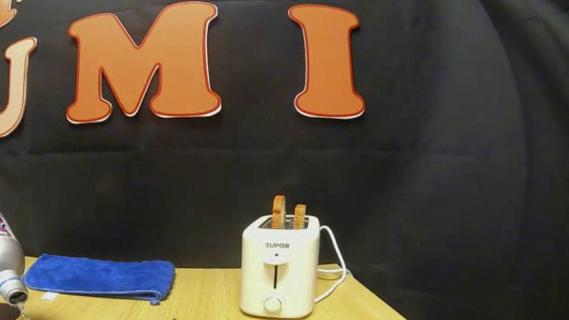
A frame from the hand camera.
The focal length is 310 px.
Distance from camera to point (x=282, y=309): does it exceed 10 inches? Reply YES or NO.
YES

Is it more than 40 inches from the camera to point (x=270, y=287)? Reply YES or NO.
NO

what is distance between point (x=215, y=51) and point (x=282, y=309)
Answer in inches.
22.3

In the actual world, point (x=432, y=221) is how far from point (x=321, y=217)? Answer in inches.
11.0

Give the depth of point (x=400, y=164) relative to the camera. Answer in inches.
24.8

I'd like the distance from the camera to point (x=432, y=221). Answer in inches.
25.0

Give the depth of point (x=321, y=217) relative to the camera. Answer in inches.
25.0

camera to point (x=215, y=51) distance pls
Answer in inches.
22.9

